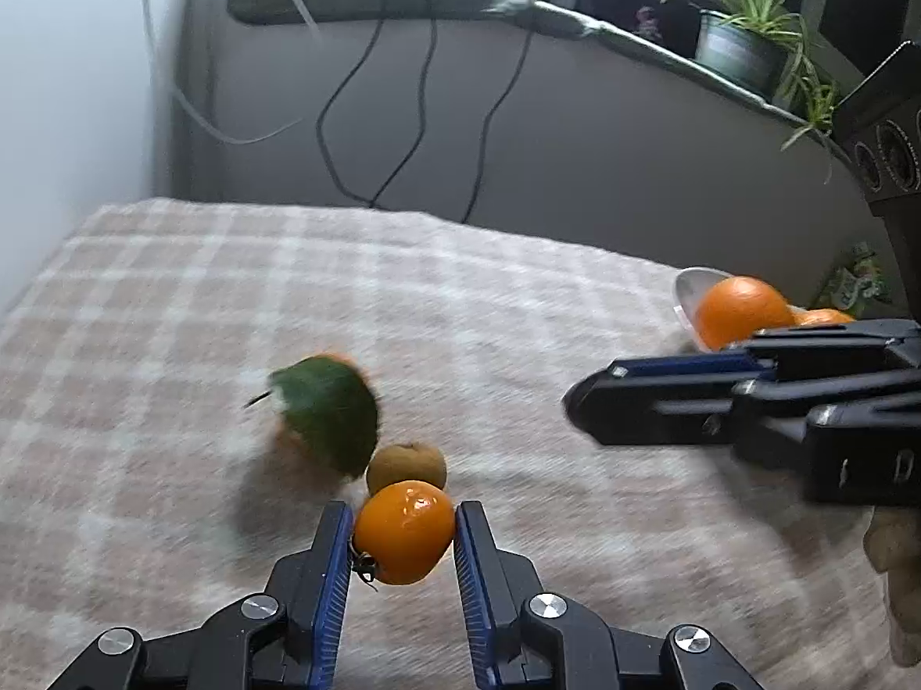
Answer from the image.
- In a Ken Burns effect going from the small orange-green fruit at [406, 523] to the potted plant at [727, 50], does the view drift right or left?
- Right
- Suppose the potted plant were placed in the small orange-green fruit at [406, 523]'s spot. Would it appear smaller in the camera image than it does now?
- No
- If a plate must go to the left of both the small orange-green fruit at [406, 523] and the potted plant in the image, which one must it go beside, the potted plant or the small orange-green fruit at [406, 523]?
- The small orange-green fruit
